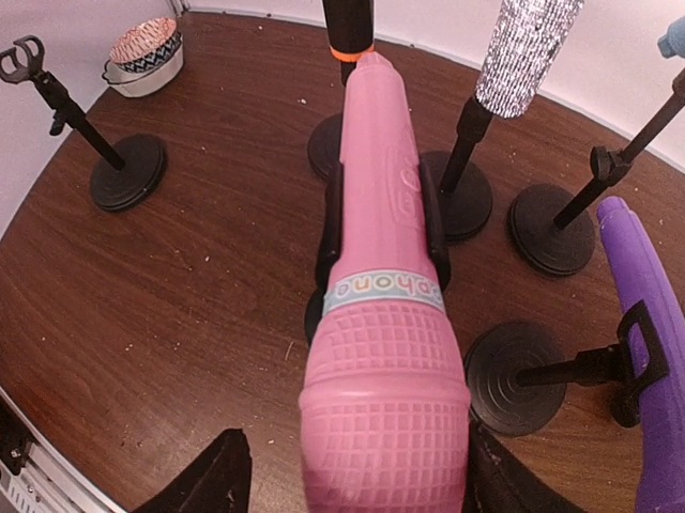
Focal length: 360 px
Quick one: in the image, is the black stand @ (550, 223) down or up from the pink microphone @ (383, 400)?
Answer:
up
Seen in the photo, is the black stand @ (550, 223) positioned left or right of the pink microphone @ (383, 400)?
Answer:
right
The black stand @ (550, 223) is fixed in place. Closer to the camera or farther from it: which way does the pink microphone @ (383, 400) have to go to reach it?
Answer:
farther
